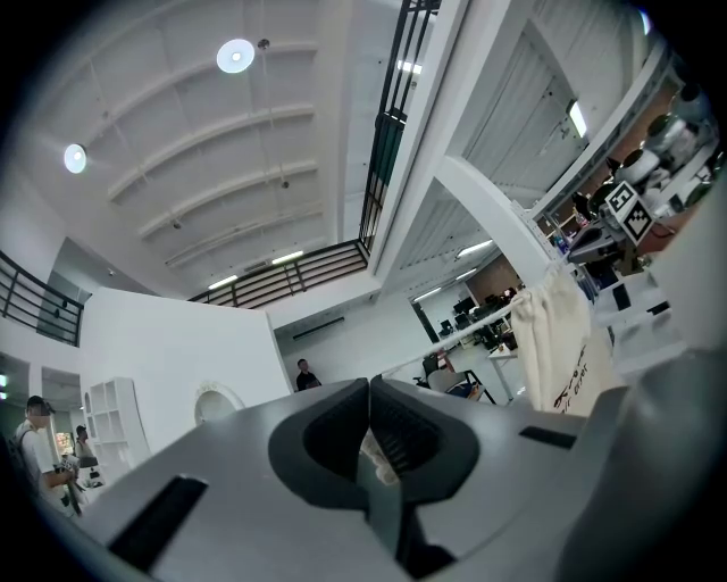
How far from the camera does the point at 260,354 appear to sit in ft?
4.147

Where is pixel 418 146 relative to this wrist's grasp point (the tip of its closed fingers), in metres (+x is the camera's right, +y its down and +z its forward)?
(0.456, -1.385, 1.129)

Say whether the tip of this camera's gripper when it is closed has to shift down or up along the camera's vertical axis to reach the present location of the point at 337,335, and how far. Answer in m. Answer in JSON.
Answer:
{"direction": "down", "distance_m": 0.970}

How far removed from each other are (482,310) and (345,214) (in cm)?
510.3

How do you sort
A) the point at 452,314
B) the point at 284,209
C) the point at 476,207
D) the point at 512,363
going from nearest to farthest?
the point at 476,207 → the point at 512,363 → the point at 284,209 → the point at 452,314

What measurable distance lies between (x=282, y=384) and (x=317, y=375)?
8.803 feet

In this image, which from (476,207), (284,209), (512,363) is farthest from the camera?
(284,209)

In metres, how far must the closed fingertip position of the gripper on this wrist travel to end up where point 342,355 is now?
4.055

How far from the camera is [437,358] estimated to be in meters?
3.550

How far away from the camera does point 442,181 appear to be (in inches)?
48.90

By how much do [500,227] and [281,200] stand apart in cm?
534.6

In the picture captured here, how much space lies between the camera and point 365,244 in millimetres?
3792

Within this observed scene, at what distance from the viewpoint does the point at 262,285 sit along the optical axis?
311.6 centimetres

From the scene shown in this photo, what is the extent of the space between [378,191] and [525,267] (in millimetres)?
2296

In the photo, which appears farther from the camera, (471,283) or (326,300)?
(471,283)

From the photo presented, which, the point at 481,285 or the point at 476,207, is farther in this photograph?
the point at 481,285

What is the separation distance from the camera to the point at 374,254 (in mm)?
2861

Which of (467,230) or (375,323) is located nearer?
(467,230)

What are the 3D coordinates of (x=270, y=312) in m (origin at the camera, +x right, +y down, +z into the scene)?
(-1.754, 0.341, 2.892)

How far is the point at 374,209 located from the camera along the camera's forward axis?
2.836 m

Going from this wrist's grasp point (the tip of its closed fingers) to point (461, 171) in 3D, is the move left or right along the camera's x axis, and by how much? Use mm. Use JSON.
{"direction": "right", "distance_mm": 712}

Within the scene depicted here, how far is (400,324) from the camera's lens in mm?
4400

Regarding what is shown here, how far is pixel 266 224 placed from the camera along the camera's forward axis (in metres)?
4.607

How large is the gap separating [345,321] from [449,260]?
9.848ft

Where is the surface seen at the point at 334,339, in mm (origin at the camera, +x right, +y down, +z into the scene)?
(-777, 1098, 3987)

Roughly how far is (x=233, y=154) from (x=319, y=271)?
3.591 metres

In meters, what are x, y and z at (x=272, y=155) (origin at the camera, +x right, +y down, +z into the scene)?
(-2.345, -3.416, 3.247)
